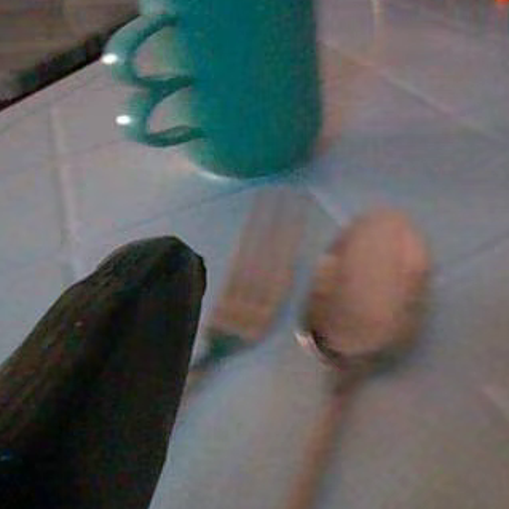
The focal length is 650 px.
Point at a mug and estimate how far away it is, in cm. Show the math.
Pixel: (236, 19)
Edge pixels: (113, 72), (317, 61)
Apparent size = √((317 − 113)² + (72 − 61)²) = 204 px
Physical size ≈ 8.7 cm
Distance = focal length × physical size ÷ apparent size = 650 × 8.7 ÷ 204 = 27.7 cm
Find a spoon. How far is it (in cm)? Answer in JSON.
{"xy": [364, 307], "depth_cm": 20.3}
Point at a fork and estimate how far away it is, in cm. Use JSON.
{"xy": [262, 272], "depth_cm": 24.6}
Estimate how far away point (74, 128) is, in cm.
39.1
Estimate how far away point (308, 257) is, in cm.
25.2
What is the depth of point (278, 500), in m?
0.160
